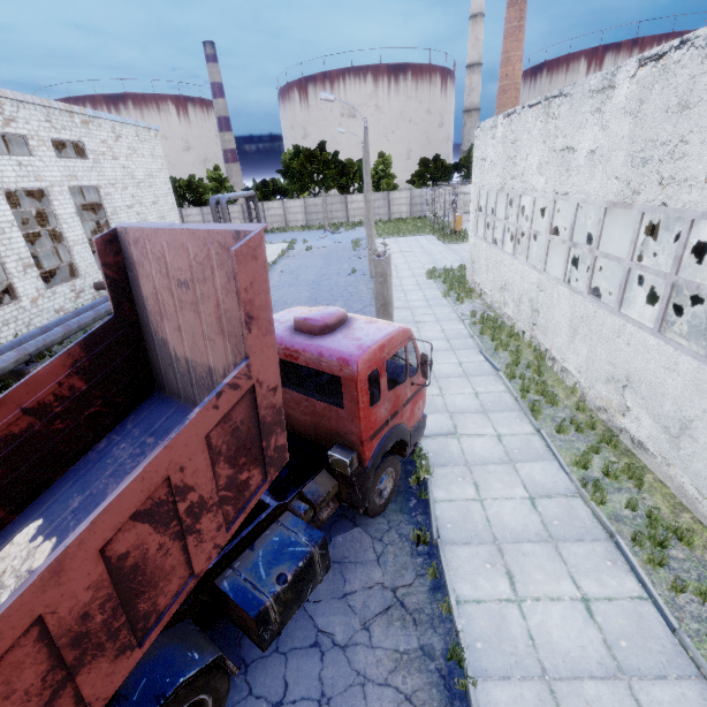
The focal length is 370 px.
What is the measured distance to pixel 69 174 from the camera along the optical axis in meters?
22.0

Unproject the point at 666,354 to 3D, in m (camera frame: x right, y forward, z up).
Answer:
(6.26, 7.46, -0.01)

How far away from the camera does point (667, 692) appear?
15.7 ft

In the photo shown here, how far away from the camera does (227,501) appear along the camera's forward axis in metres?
3.83

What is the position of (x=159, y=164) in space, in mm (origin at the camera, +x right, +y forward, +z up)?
(-17053, 32048, 16659)

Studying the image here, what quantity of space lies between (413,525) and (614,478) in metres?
4.41

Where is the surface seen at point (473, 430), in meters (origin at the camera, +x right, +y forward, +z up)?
(3.12, 9.62, -1.98)

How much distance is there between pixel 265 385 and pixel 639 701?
6137 mm

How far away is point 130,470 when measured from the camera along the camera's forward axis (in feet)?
16.1

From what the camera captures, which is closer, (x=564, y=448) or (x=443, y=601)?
(x=443, y=601)

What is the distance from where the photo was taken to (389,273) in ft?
26.1

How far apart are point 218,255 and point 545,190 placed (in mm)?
11791

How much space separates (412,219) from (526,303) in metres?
37.5

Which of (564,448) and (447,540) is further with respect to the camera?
(564,448)

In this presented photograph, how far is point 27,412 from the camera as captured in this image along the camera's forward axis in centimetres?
471

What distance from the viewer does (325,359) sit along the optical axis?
5890mm

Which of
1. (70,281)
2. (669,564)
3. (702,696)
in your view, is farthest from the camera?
(70,281)

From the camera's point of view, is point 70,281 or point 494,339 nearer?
point 494,339

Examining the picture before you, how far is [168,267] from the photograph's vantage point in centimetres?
460

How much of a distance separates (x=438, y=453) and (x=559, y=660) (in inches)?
170

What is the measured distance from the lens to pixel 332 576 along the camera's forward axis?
21.1ft

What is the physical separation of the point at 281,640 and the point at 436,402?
7.03 m

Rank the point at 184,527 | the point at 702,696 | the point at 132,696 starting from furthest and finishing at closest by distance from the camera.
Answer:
the point at 702,696, the point at 132,696, the point at 184,527
